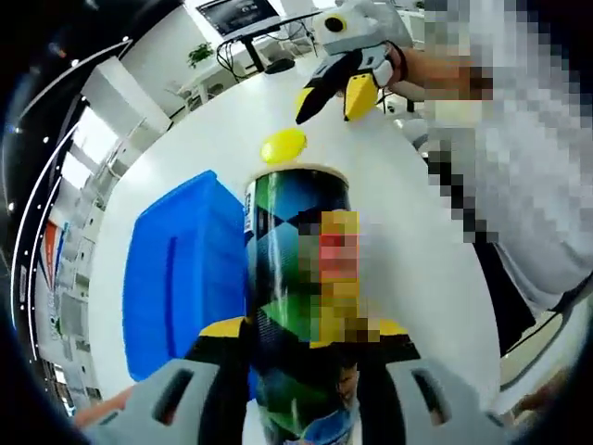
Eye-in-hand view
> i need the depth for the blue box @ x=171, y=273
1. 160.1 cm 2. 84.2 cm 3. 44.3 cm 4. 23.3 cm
4. 23.3 cm
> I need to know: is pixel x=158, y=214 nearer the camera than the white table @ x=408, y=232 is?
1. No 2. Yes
1. No
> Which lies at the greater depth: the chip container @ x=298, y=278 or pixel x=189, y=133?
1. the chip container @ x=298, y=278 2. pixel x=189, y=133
2. pixel x=189, y=133
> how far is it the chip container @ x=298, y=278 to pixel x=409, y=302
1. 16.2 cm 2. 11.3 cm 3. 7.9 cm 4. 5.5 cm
2. 11.3 cm
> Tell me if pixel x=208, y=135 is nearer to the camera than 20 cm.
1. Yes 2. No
2. No
